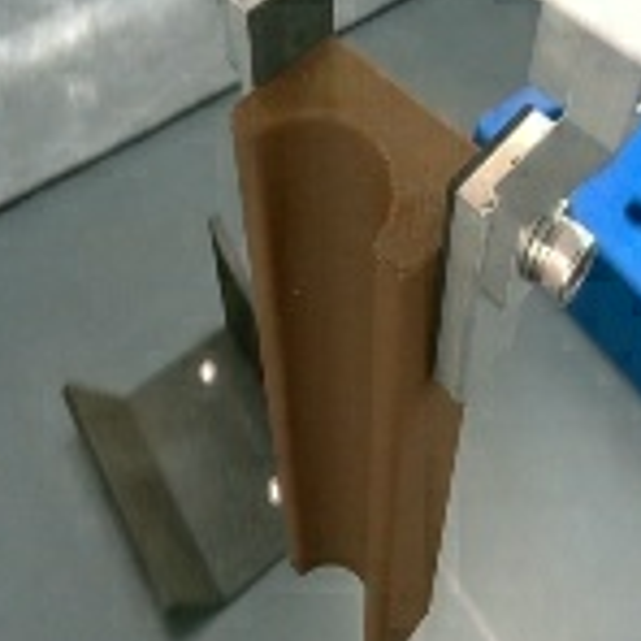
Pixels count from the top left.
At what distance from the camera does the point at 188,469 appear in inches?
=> 14.7 inches.
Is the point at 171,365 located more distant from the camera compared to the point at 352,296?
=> Yes.
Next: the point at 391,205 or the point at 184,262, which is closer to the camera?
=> The point at 391,205.
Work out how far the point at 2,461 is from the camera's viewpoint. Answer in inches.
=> 15.4 inches.
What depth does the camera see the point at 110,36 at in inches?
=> 20.5 inches.
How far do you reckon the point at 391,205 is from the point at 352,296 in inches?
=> 1.7 inches.
